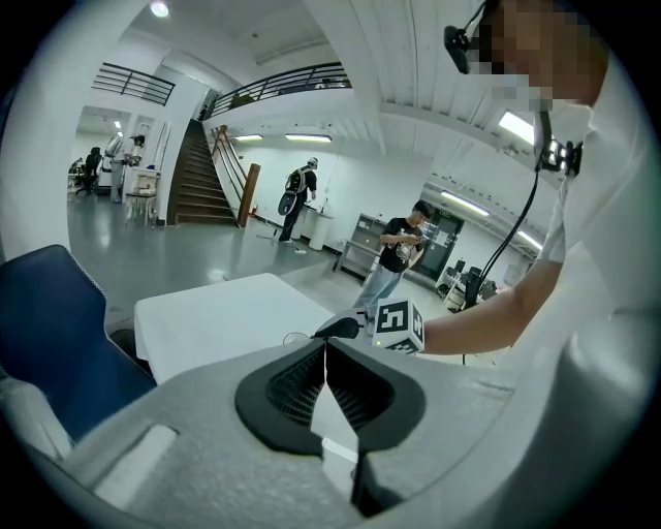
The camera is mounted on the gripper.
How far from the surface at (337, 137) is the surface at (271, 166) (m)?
Around 2.00 m.
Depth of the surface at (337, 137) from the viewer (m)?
Around 3.16 m.
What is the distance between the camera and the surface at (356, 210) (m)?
Around 3.31 m.
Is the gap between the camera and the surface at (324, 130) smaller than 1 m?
No.
